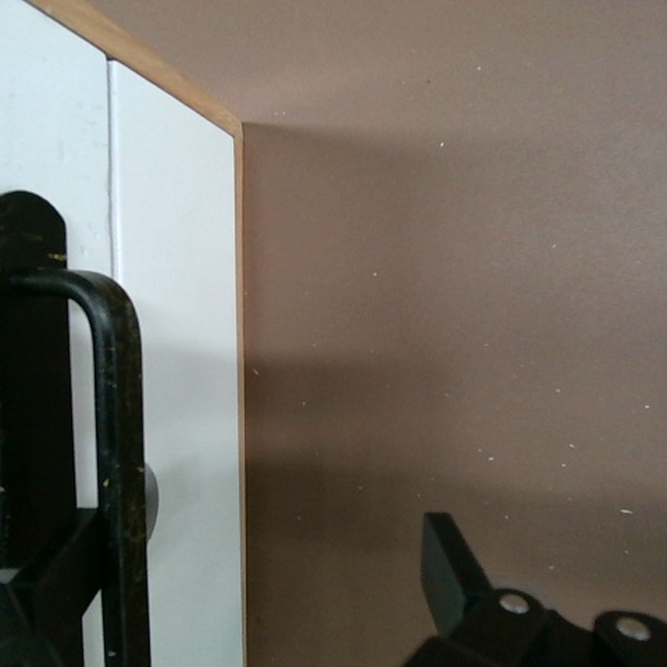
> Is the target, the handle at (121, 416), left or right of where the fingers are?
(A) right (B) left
(B) left
